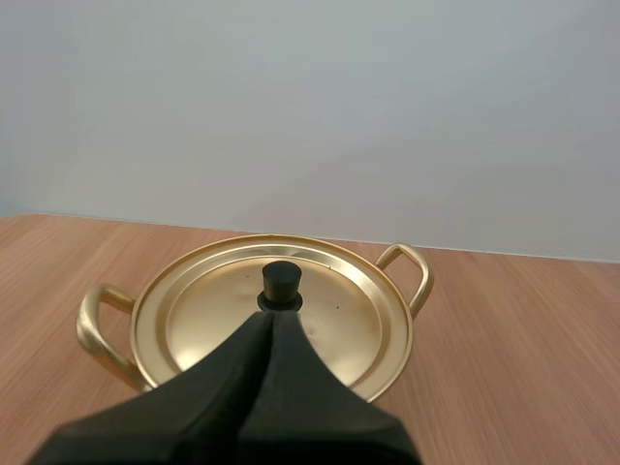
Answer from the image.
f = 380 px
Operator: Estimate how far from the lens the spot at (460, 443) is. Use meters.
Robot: 0.241m
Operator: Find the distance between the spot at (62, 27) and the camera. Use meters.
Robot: 0.335m
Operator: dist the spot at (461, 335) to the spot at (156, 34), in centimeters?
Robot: 38.3cm
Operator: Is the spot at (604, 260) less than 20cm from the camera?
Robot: nope
